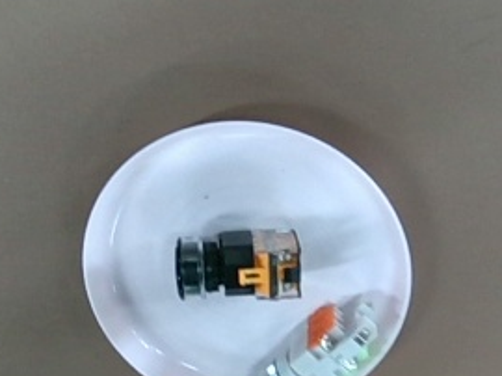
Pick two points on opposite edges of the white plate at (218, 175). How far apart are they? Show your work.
Real span ≈ 18.4 cm
Edges: (96, 314), (397, 216)
Apparent span = √((397 − 96)² + (314 − 216)²) = 317 px
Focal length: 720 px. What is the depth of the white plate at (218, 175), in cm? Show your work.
Distance = focal length × real span ÷ apparent span = 720 × 18.4 ÷ 317 = 41.8 cm
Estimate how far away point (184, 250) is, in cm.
38.1
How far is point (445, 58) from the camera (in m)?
0.359
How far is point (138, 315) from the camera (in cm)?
43.8
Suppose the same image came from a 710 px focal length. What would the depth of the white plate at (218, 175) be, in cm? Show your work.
Distance = focal length × real span ÷ apparent span = 710 × 18.4 ÷ 317 = 41.2 cm
